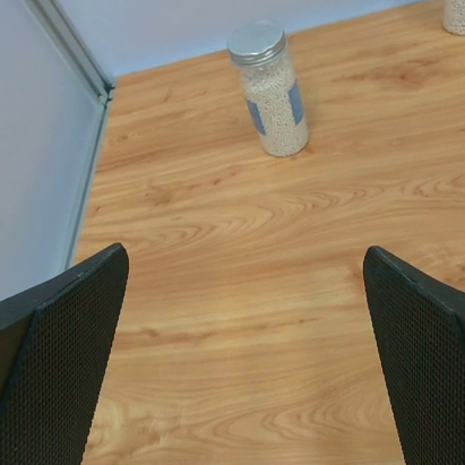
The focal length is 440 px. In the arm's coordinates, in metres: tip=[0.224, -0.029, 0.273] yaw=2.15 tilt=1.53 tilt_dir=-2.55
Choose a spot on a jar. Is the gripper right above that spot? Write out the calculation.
Jar: at (257, 45)
Spot straight below the gripper: (337, 422)
Gap right in the image ≈ -0.024 m
Gap up in the image ≈ 0.300 m
Image right, in the arm's axes = (cos(yaw), sin(yaw)) = (cos(2.15), sin(2.15)) = (-0.547, 0.837)
Image up, in the arm's axes = (-sin(yaw), cos(yaw)) = (-0.837, -0.547)
Move = gap right × image right + gap up × image up = -0.024 × (-0.547, 0.837) + 0.300 × (-0.837, -0.547) = (-0.238, -0.184) m
New position = tip + move = (0.224, -0.029) + (-0.238, -0.184) = (-0.014, -0.213) m
Length of the move = √((-0.238)² + (-0.184)²) = 0.301 m
Lined up (within 0.02 m)? 0.301 ≥ 0.02, so no
